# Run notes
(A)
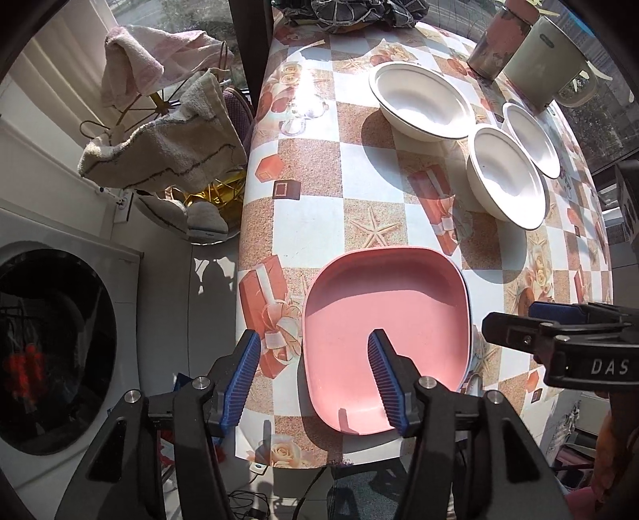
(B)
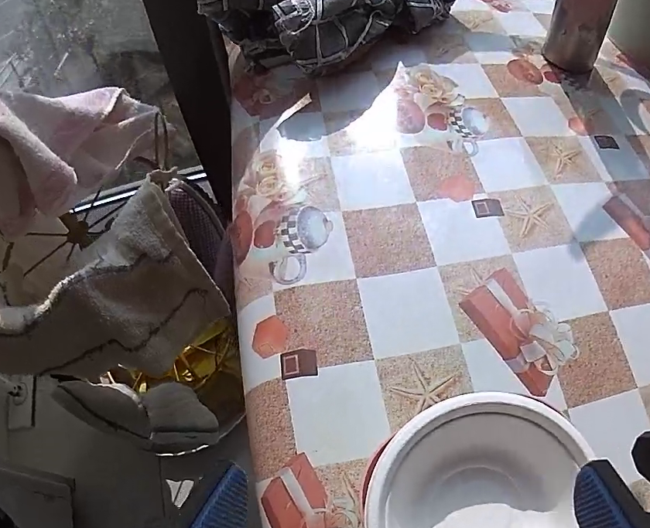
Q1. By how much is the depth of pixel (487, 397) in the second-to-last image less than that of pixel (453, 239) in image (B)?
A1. 310 millimetres

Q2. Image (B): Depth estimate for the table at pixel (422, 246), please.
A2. 369 millimetres

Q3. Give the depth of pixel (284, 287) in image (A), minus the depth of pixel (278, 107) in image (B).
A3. -262 millimetres

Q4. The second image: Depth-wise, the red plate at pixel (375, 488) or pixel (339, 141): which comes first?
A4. The red plate at pixel (375, 488)

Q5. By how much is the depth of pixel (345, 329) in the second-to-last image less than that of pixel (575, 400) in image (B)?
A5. 98 millimetres

